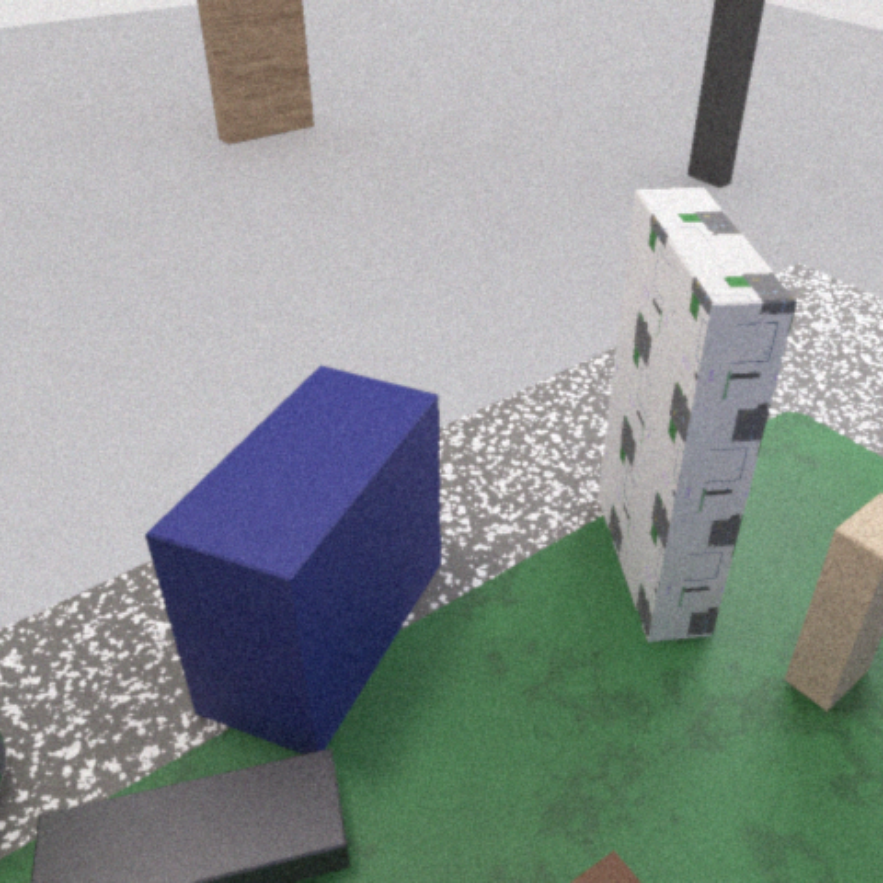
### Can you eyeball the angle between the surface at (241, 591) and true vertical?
0 deg

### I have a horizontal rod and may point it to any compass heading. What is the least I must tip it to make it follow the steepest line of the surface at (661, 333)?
90 deg

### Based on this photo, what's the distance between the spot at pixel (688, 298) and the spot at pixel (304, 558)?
6 inches

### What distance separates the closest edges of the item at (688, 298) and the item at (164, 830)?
5 inches

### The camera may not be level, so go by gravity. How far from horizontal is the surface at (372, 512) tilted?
90 deg

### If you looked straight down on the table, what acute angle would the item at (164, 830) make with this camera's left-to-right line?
13 deg

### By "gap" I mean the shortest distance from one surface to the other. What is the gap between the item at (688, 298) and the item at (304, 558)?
3 inches

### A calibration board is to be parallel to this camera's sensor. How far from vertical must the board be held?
37 deg

